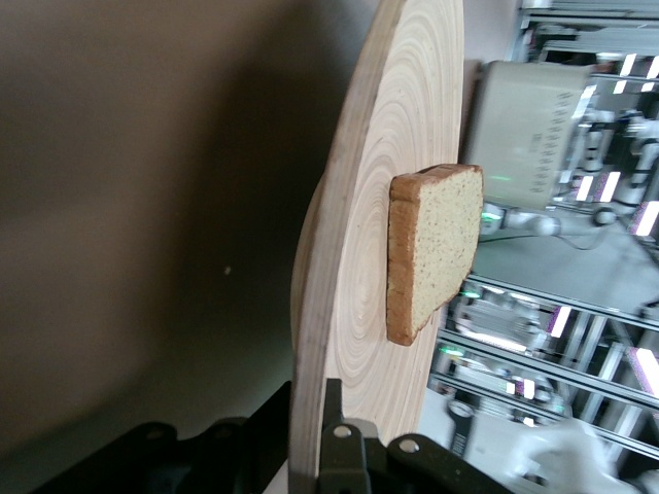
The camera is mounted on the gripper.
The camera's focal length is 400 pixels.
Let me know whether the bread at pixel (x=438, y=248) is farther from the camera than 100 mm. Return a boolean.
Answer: true
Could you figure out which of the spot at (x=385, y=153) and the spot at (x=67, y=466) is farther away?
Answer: spot at (x=385, y=153)
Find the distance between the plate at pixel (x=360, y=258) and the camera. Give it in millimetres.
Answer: 193
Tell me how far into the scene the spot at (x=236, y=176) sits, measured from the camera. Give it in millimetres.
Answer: 155
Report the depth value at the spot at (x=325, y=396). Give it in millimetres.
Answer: 143
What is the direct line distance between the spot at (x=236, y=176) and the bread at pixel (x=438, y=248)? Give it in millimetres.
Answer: 141
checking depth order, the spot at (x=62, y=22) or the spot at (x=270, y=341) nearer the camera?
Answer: spot at (x=62, y=22)
